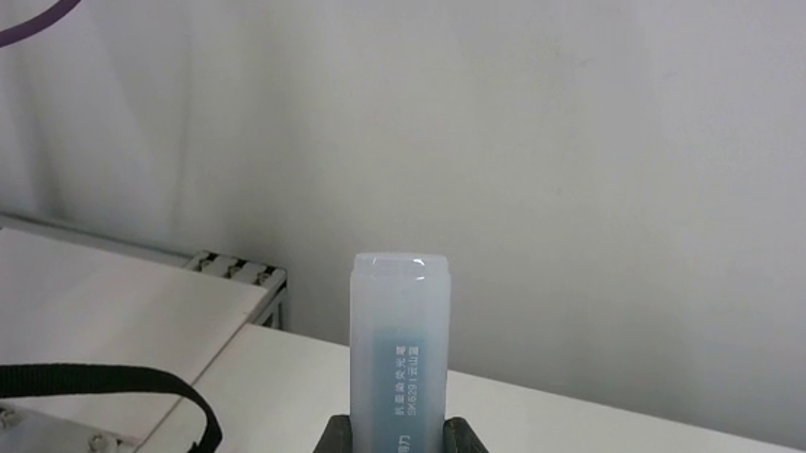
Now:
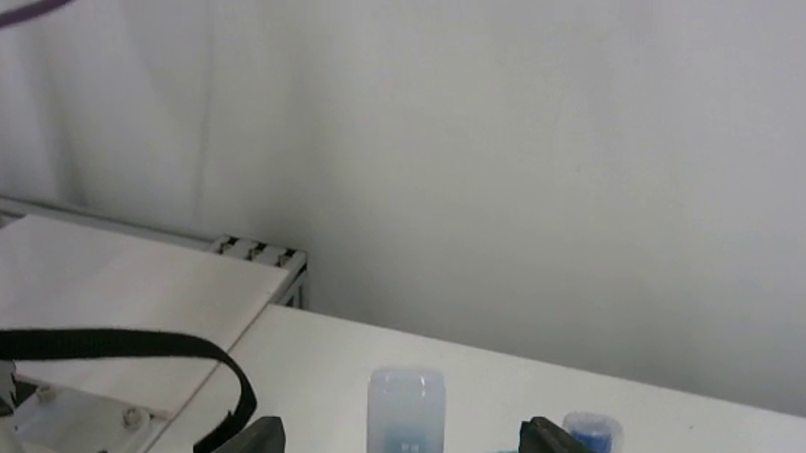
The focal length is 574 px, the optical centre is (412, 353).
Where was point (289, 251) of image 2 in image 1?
[269, 269]
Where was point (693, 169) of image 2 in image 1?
[674, 195]
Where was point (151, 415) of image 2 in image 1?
[119, 441]
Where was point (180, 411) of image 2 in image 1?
[148, 437]
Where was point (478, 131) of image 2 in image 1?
[459, 153]
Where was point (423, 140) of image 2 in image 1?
[404, 160]
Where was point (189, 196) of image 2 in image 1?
[168, 211]
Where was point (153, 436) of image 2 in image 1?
out of view
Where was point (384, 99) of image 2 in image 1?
[364, 119]
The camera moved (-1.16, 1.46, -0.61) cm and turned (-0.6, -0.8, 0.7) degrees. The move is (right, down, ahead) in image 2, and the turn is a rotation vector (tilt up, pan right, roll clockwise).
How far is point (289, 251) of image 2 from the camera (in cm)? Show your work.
In image 1: (269, 269)
Lens distortion: small
Corrected for the turn = (269, 269) rotated by (0.6, 0.8, -0.7) degrees = (276, 265)
Shift in y = 265 - 251 = 14 px
Pixels from centre = 265 - 353 = -88 px
Depth = (focal length × move down - pixels from centre × move ahead) / shift = (574 × 1.46 - (-88) × (-0.61)) / 14 = (838.04 - 53.68) / 14 = 784.36 / 14 = 56.0 cm
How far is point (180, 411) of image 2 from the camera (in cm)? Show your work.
In image 1: (148, 437)
Lens distortion: small
Corrected for the turn = (148, 437) rotated by (0.6, 0.8, -0.7) degrees = (159, 434)
Shift in y = 434 - 411 = 23 px
Pixels from centre = 434 - 353 = 81 px
Depth = (focal length × move down - pixels from centre × move ahead) / shift = (574 × 1.46 - 81 × (-0.61)) / 23 = (838.04 - (-49.41)) / 23 = 887.45 / 23 = 38.6 cm
